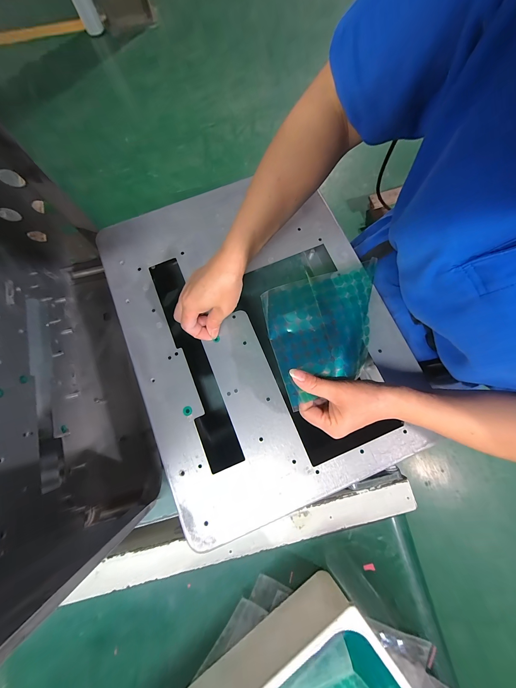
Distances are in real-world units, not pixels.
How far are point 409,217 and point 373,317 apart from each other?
14.1cm

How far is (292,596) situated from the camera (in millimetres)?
369

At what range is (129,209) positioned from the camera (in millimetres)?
1468

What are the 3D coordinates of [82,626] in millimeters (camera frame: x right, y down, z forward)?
(-262, 422, 372)

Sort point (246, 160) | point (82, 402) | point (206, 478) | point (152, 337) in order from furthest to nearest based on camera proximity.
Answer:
point (246, 160)
point (82, 402)
point (152, 337)
point (206, 478)

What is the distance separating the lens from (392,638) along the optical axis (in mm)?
373

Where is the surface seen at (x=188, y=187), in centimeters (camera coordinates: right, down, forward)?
(-39.6, -88.5, 141.0)

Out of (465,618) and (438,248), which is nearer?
(438,248)

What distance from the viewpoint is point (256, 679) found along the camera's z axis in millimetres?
277

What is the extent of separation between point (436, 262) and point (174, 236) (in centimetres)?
32.9

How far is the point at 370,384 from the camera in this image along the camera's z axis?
0.26m

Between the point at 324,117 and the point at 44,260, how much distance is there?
1.659ft

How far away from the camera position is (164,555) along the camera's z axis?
1.257 ft

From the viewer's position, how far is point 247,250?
0.27 m

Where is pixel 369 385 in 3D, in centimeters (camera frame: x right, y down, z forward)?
(11.5, 4.3, 25.7)

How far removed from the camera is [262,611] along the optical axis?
1.231 ft

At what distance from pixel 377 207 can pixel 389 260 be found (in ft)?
3.89

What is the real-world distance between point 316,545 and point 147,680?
31.0cm

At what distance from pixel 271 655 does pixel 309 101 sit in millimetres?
605

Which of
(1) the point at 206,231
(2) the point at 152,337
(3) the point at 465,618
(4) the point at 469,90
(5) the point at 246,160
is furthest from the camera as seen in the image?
(5) the point at 246,160

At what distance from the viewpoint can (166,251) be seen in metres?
0.36

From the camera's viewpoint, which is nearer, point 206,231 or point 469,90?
point 469,90
